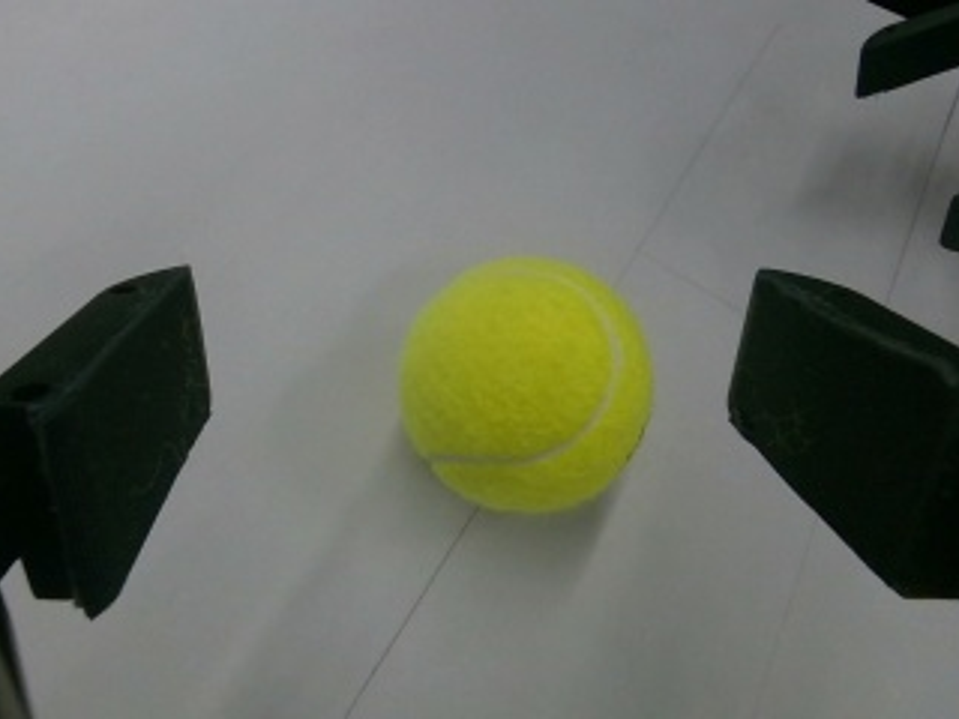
[request] For the tennis ball, is its width over 10 centimeters? Yes or no?
[reply] no
[request] Give me the depth of the tennis ball.
[reply] 14.3 centimeters
